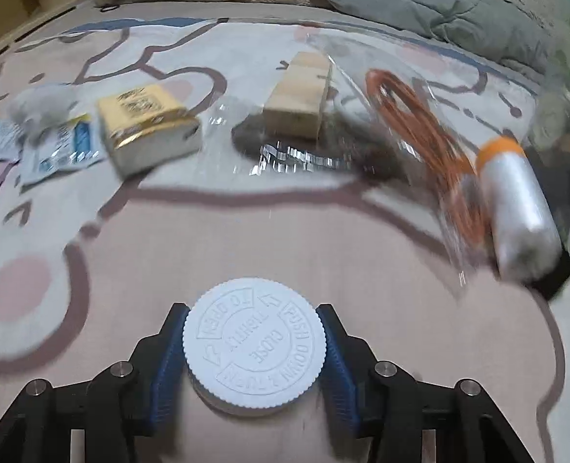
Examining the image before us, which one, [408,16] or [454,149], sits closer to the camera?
[454,149]

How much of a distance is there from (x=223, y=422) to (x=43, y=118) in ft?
0.754

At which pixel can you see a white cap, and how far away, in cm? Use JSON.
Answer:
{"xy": [251, 342], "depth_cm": 9.1}

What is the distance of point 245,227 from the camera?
0.461 feet

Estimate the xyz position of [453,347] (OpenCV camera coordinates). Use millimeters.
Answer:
(74, 49, 108)

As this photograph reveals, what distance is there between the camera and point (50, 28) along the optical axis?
15.28 inches

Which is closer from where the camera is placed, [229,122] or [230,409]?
[230,409]

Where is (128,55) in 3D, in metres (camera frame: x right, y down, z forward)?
(-0.168, -0.198, 0.260)

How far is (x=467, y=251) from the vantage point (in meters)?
0.139

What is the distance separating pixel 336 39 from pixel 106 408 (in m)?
0.339

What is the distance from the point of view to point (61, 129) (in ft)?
0.577

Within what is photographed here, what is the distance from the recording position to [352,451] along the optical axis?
3.30 inches

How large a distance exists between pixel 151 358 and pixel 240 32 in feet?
1.037

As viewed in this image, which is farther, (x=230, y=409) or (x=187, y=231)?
(x=187, y=231)

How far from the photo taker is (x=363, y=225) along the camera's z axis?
0.146 metres

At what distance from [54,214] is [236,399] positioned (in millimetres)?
146

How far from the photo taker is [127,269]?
12.2cm

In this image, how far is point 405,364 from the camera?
10.4 cm
